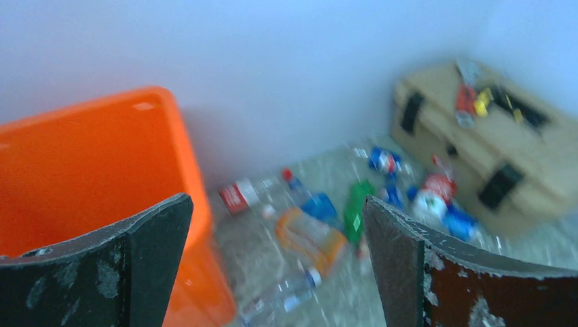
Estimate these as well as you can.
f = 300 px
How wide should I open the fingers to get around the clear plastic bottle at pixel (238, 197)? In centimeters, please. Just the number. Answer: 7.0
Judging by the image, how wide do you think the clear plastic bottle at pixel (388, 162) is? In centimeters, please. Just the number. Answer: 5.9
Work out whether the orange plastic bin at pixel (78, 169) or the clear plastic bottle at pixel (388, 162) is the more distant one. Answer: clear plastic bottle
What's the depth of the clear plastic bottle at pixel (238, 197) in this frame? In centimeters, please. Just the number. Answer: 70.9
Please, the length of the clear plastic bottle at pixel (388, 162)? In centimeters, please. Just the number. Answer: 17.9
